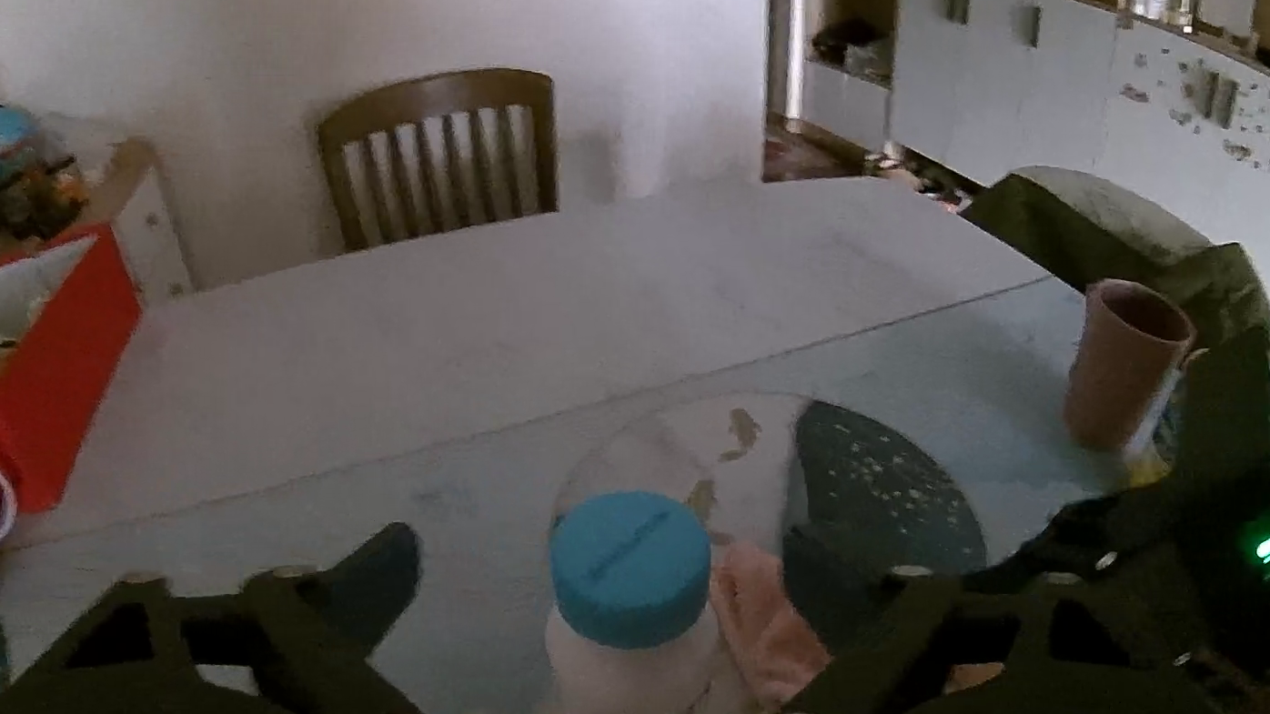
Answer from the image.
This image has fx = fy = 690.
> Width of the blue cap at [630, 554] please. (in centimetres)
approximately 3.7 cm
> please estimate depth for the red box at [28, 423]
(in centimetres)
approximately 34.0 cm
